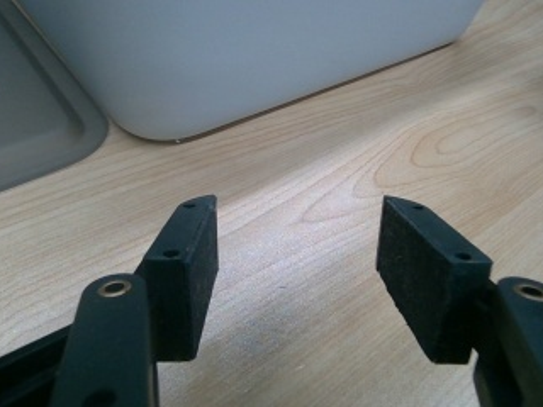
<question>What's the depth of the spot at [479, 175] in this frame? Use a full sentence.</question>
<answer>The photo places the spot at [479, 175] at a depth of 19.5 cm.</answer>
<question>How far is the spot at [299, 68] to the spot at [448, 89]? Use a full sentence.</question>
<answer>The estimated distance from the spot at [448, 89] to the spot at [299, 68] is 12.3 cm.</answer>
<question>Find the distance between the spot at [260, 183] and the camera. Use a full sentence.</question>
<answer>Measured from the camera, the spot at [260, 183] is 16.8 cm away.</answer>
<question>In this image, which is closer: the spot at [251, 156] or the spot at [448, 89]? Use a full sentence.</question>
<answer>Between the spot at [448, 89] and the spot at [251, 156], the nearer to the camera turns out to be the spot at [251, 156].</answer>
<question>For the spot at [453, 370] and the spot at [60, 99], which is farther from the camera? Use a full sentence.</question>
<answer>Given the spot at [453, 370] and the spot at [60, 99], the farther one from the lens is the spot at [60, 99].</answer>
